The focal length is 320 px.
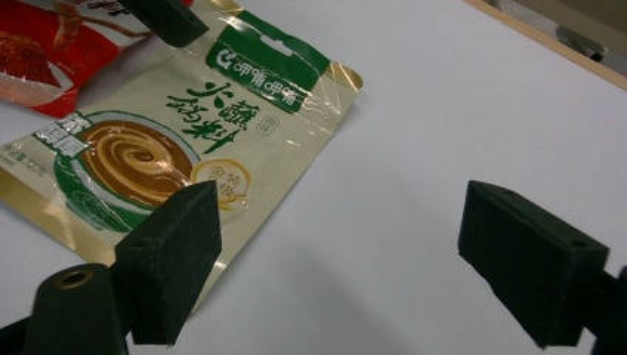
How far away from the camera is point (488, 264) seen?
8.5cm

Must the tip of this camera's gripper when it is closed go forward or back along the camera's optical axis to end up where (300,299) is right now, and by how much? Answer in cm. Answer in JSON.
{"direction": "forward", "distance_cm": 3.0}

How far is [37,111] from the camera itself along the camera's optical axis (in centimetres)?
17.2

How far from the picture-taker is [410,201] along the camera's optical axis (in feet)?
0.604

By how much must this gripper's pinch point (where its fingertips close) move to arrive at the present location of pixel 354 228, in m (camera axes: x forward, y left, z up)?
(0.055, -0.013, -0.020)

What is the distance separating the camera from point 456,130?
22.8 cm

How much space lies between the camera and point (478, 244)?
0.088 m

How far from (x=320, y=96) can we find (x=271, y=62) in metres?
0.040

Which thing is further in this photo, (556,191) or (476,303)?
(556,191)

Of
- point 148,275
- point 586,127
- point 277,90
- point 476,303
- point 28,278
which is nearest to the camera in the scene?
point 148,275

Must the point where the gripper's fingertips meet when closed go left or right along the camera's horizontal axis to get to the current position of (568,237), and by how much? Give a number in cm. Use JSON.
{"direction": "right", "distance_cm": 4.4}

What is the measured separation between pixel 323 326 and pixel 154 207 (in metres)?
0.090

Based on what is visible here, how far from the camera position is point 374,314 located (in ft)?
0.473

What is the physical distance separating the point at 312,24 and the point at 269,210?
188mm

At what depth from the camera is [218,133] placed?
0.580 ft

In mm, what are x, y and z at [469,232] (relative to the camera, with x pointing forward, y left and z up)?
(92, -45, -16)

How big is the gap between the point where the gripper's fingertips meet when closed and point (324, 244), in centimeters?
5.4

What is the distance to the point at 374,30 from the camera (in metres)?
0.288

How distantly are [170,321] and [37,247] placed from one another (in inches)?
4.31

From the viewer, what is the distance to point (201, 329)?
128 mm

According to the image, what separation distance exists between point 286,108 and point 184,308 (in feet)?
0.498

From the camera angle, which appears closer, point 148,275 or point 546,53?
point 148,275

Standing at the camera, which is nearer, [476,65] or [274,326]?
[274,326]

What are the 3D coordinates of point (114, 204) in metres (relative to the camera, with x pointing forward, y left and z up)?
(0.140, 0.087, -0.012)

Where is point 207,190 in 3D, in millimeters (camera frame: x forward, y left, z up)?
(89, 29, -4)

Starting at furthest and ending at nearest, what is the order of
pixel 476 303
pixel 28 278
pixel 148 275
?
pixel 476 303
pixel 28 278
pixel 148 275

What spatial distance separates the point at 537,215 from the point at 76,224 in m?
0.167
